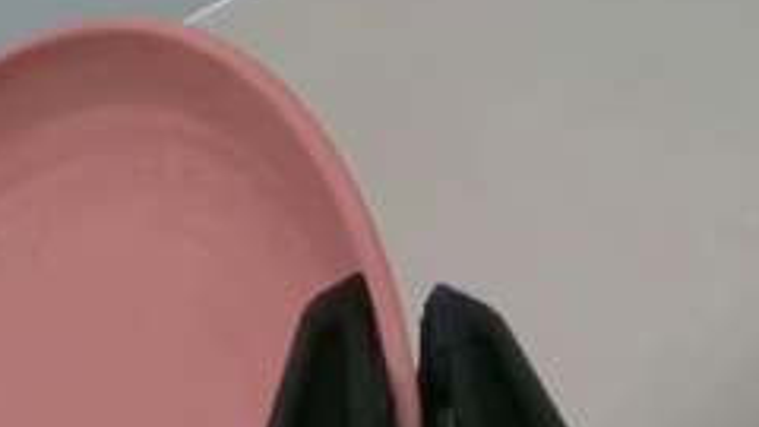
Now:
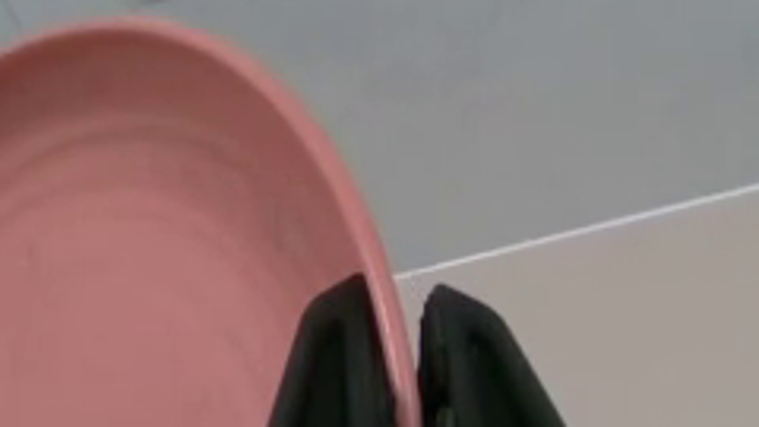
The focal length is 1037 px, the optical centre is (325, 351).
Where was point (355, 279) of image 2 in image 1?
on the gripper
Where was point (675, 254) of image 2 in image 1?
out of view
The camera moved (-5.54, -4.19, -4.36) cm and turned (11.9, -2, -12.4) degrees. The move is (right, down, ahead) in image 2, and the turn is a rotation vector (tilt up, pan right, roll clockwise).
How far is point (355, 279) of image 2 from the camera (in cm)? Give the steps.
Same point in image 1: it moves with the camera, so can't triangulate
Estimated depth: about 11.5 cm
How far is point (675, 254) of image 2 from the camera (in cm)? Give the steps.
Same point in image 1: out of view, so can't triangulate
Estimated depth: about 64.1 cm
